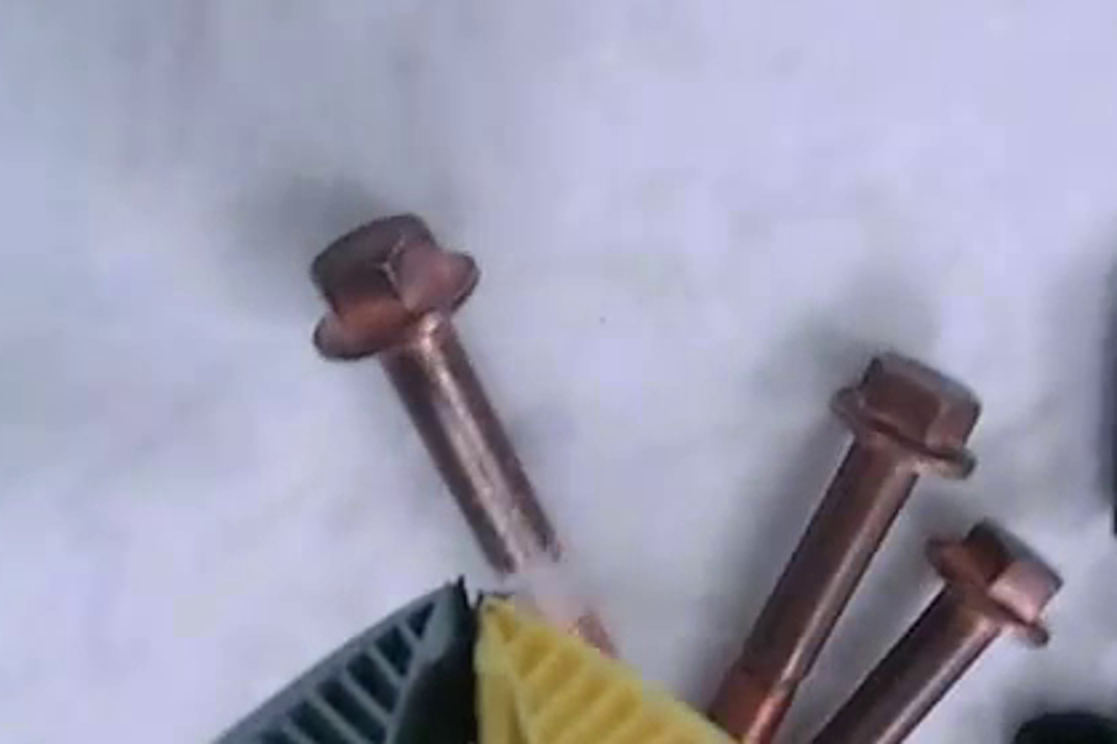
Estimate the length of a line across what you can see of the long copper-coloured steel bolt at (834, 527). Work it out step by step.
Actual size ≈ 5.3 cm
Edge pixels: (725, 676), (944, 377)
Size in pixels = √((944 - 725)² + (676 - 377)²) = 371 px
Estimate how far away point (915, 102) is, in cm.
15.9
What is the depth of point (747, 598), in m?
0.18
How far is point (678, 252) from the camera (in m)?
0.16
